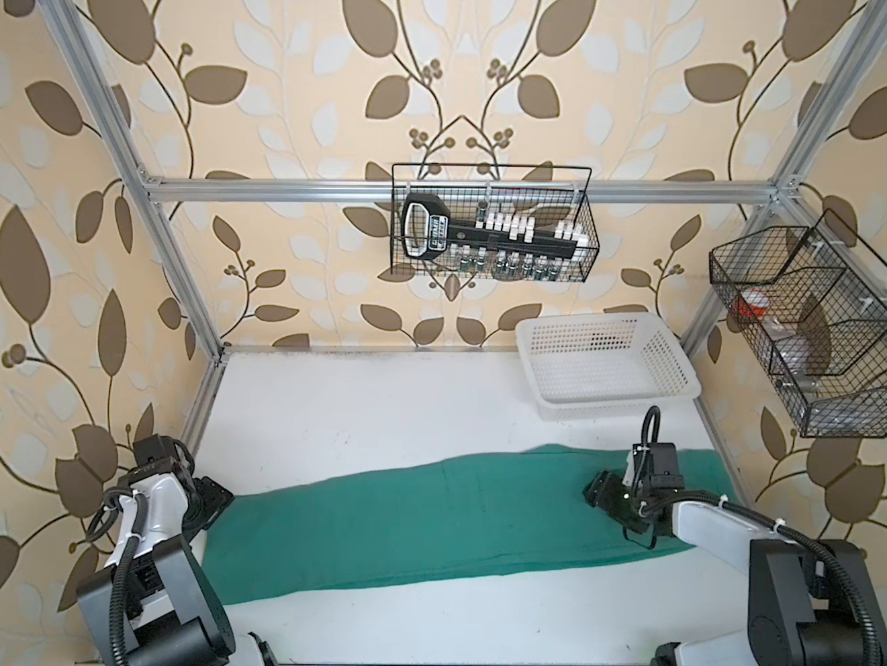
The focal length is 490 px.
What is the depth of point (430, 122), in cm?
85.6
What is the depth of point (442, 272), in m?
1.12
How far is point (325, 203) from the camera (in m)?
0.98
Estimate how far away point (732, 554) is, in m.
0.55
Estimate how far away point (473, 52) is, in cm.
77.5
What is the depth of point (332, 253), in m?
1.05
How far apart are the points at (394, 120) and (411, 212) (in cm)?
16.6
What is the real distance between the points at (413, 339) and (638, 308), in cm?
54.3
